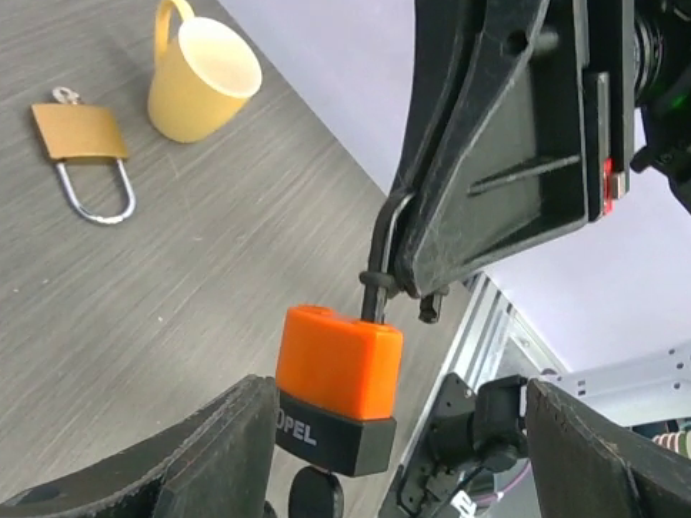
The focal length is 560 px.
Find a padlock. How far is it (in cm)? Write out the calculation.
Location: (77, 130)
Edges: (60, 88), (119, 222)
Apparent size = √((119 − 60)² + (222 − 88)²) = 146 px
Real size ≈ 13.4 cm
Distance from the camera = focal length × real size / apparent size = 560 × 13.4 / 146 = 51.4 cm
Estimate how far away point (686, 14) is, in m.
0.23
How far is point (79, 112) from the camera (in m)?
0.49
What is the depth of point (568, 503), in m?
0.11
